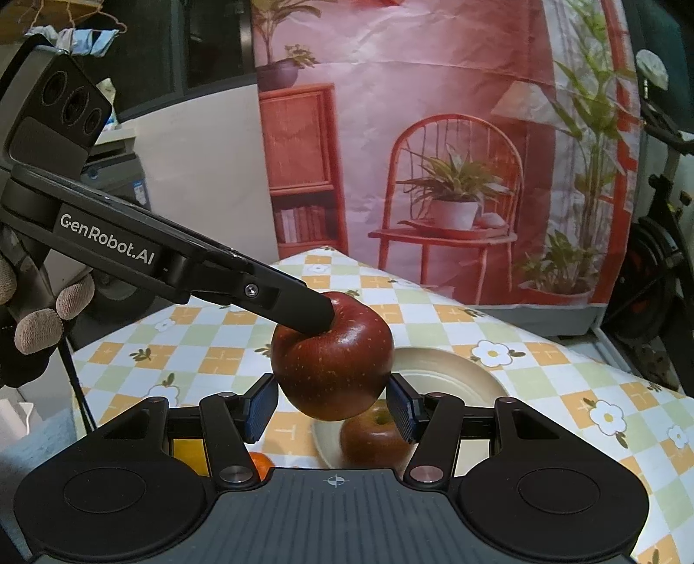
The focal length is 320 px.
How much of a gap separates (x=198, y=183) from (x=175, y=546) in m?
1.350

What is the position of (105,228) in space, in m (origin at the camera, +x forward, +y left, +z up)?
(0.074, 0.064, 0.021)

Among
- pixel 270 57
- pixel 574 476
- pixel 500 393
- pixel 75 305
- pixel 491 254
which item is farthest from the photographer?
pixel 491 254

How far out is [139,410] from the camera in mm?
78

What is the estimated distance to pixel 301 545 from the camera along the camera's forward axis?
0.038 meters

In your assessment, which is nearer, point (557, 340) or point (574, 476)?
point (574, 476)

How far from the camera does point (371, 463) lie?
0.221 metres

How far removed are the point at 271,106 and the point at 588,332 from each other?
1425 millimetres

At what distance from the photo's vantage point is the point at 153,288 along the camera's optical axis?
85 mm

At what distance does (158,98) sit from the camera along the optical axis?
1080 mm

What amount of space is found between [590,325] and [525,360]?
1018 mm

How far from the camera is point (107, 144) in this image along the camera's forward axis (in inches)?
36.30

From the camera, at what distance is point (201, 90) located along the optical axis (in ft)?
3.406

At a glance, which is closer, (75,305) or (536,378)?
(75,305)

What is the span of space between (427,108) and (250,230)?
0.817 metres

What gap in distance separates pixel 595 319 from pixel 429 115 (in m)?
1.009

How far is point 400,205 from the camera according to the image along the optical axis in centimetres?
86.3

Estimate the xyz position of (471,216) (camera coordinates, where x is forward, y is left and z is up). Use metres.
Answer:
(0.851, -0.402, 0.251)

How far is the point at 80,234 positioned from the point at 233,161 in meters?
1.210

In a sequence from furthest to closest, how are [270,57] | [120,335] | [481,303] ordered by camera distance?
[481,303] > [270,57] > [120,335]

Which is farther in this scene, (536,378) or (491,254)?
(491,254)

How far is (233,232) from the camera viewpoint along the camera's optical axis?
126.2cm

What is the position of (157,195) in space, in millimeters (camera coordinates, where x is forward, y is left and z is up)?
(1188, 749, 463)
